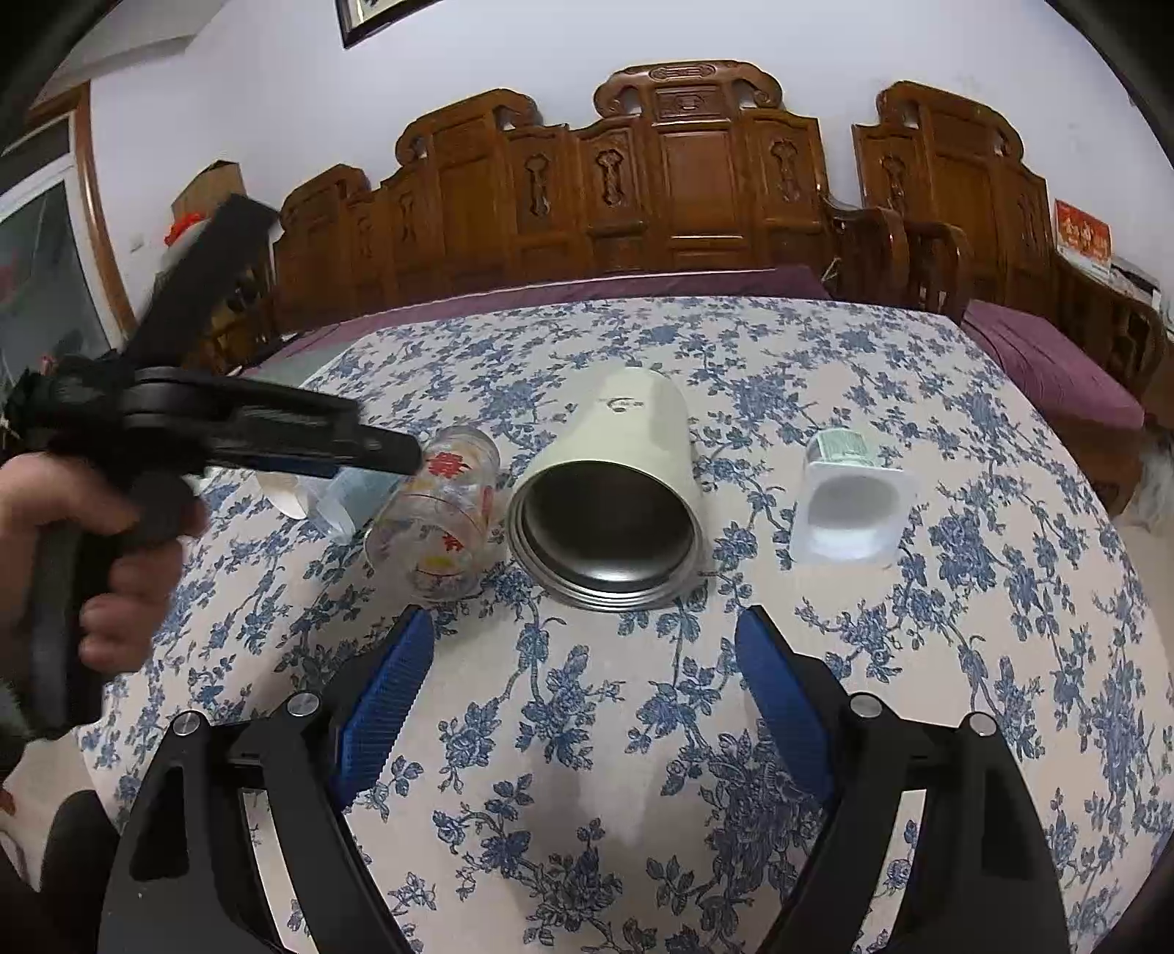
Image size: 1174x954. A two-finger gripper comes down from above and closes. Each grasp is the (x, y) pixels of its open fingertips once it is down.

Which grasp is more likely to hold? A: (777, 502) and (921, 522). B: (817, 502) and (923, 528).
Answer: A

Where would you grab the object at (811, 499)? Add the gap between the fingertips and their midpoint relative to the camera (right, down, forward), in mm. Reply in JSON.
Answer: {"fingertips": [[782, 505], [916, 520]], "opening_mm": 78, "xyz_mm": [139, 9, 207]}

